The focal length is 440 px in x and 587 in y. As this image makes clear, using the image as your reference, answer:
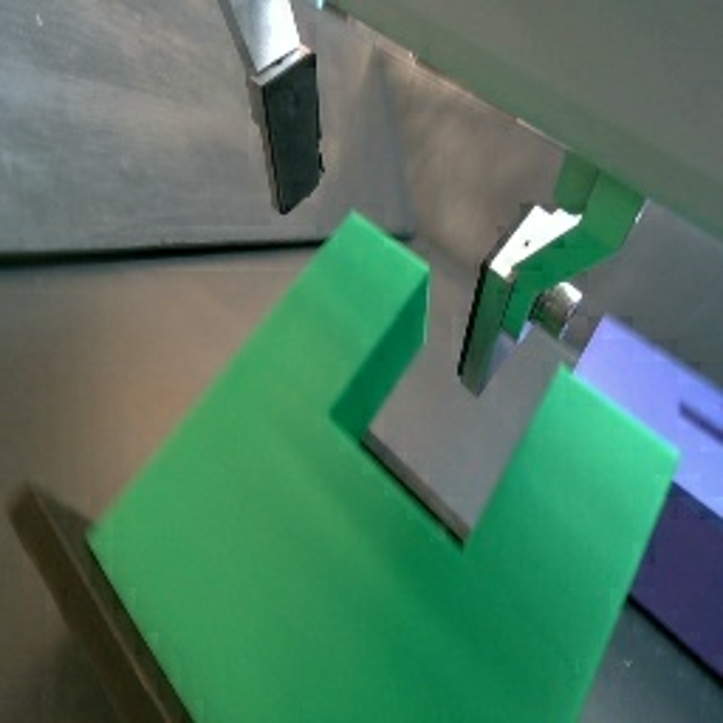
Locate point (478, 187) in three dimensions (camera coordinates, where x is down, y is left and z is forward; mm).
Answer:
(-158, -152, 534)

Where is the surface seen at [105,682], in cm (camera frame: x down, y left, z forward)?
(4.5, 4.7, 8.2)

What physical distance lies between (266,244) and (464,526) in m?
0.275

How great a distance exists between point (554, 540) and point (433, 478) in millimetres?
138

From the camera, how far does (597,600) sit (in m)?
0.089

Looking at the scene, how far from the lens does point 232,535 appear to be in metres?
0.102

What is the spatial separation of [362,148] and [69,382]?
1.304ft

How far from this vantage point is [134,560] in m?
0.102

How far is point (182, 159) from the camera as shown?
30.4 cm

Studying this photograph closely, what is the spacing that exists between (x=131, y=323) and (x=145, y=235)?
0.215ft

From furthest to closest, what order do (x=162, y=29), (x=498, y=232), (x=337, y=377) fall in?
(x=498, y=232) > (x=162, y=29) > (x=337, y=377)

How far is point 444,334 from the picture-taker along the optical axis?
380 millimetres

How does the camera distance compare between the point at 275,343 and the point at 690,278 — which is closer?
the point at 275,343

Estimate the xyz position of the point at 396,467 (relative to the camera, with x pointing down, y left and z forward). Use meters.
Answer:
(0.025, -0.013, 0.137)

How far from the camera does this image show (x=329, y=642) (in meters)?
0.091

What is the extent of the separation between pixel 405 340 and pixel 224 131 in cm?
27.0

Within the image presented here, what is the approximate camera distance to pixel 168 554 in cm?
10.1

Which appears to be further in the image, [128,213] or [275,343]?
[128,213]

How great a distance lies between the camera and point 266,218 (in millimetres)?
358

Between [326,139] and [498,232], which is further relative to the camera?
[498,232]

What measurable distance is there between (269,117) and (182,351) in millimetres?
121

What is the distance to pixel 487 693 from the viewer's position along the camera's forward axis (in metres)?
0.085

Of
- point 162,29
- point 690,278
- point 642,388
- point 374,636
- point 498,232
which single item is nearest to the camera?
point 374,636
